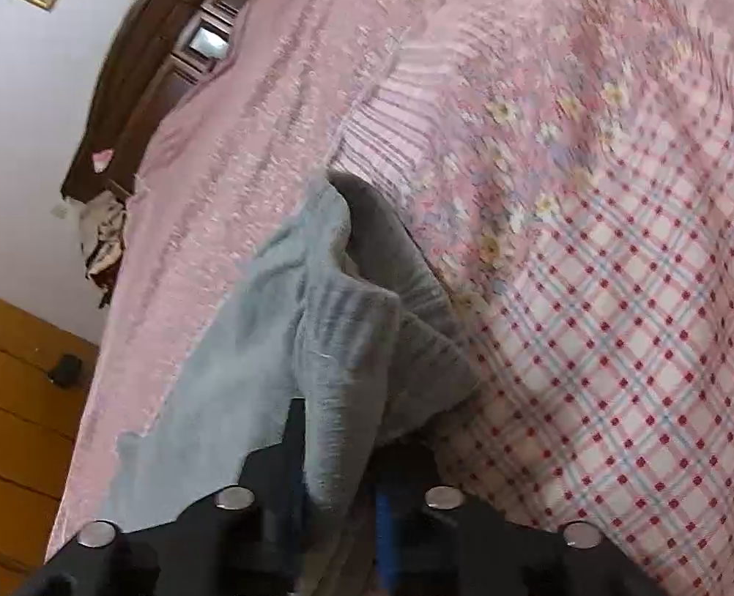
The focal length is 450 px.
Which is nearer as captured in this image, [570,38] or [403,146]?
[570,38]

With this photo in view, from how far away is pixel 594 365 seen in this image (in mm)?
136

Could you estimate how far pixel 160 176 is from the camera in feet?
5.32

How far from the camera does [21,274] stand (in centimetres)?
214.5

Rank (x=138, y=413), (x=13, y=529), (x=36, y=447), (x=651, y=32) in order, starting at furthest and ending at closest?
(x=36, y=447)
(x=13, y=529)
(x=138, y=413)
(x=651, y=32)

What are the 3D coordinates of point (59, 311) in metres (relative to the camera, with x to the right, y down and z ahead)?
(-1.906, 0.090, 2.343)

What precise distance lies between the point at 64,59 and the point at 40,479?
2.05 m

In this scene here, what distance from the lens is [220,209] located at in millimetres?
551

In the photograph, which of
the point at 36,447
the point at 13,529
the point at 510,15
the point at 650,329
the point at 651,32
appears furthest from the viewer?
the point at 36,447

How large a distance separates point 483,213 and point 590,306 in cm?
7.5

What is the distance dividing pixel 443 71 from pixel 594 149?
150 millimetres

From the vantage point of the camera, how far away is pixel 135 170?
1954mm

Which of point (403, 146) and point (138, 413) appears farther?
point (138, 413)

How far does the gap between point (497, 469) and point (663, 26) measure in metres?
0.21

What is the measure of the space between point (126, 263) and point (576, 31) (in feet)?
5.14

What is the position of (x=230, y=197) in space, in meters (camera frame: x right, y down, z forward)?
(-0.169, -0.126, 0.535)

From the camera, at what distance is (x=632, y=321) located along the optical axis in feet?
0.43

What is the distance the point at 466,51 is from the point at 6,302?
3.02 meters

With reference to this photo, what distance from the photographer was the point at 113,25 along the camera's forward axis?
161.8cm

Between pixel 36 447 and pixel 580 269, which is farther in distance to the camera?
pixel 36 447

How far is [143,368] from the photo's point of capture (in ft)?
1.90

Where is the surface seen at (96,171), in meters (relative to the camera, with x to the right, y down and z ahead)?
(-1.371, -0.646, 1.939)

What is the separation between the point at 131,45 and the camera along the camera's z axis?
169.1cm
